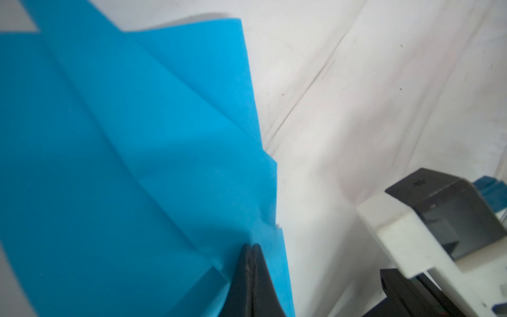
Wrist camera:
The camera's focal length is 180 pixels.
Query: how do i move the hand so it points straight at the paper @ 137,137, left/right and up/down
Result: 4.3 centimetres left and 6.2 centimetres up.
